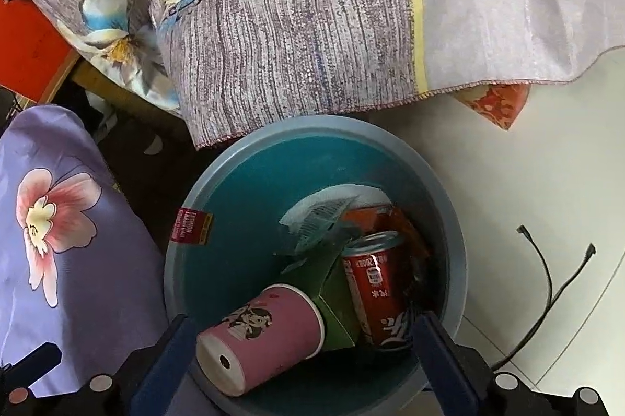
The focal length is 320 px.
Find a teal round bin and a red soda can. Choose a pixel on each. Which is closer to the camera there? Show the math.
Teal round bin: pixel (257, 169), depth ≈ 27.7 cm
Red soda can: pixel (374, 289), depth ≈ 25.0 cm
Comparison: 25.0 < 27.7
Closer: red soda can
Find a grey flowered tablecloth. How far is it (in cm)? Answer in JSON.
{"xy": [310, 2], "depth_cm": 20.3}
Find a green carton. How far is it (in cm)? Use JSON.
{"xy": [334, 299], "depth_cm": 26.6}
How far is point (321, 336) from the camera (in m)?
0.244
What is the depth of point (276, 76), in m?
0.229
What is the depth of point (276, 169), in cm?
28.5
